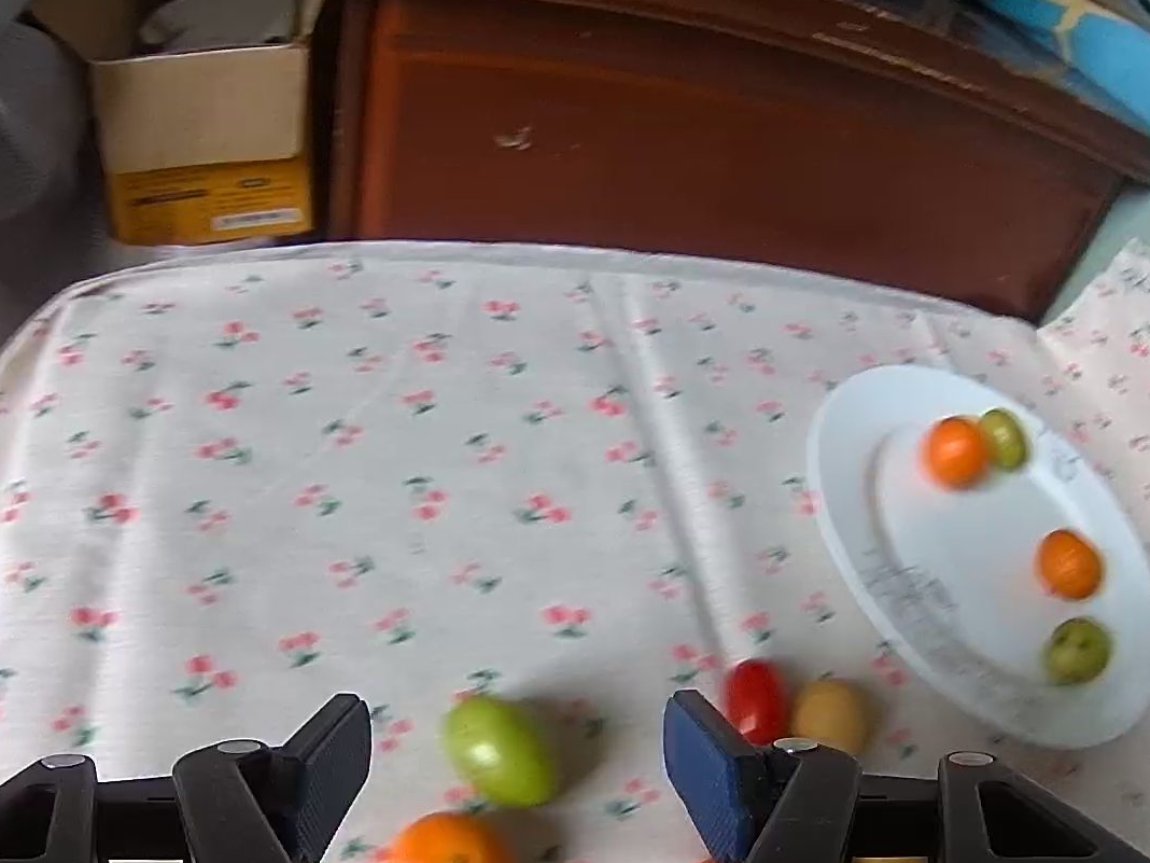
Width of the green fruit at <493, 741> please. approximately 2.4 centimetres
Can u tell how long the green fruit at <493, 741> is approximately 3.5 centimetres
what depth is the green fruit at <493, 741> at approximately 20.8 centimetres
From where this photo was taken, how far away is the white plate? approximately 30.2 centimetres
